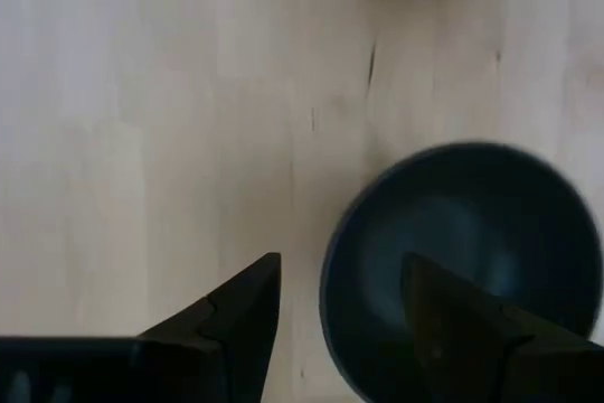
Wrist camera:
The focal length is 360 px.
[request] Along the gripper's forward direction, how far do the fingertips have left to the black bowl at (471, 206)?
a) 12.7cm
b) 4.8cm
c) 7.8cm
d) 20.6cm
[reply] a
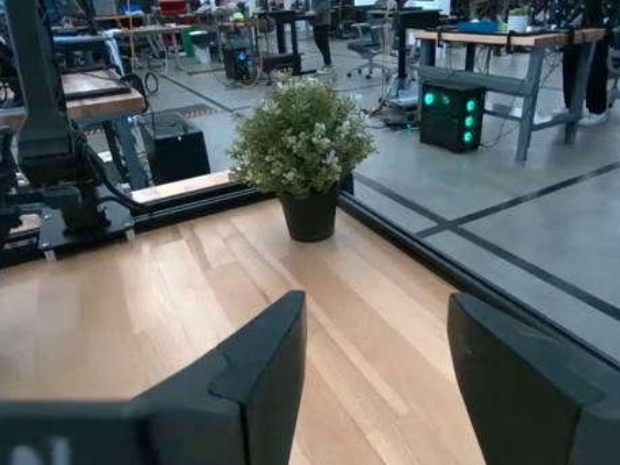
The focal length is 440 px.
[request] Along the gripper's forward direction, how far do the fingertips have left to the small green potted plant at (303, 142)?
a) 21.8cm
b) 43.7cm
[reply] b
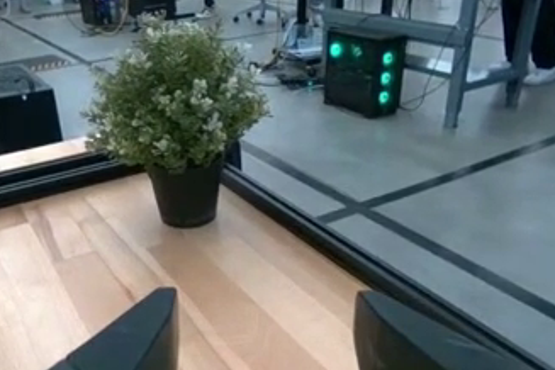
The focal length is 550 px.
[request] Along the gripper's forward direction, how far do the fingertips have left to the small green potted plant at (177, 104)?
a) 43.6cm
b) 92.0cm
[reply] a
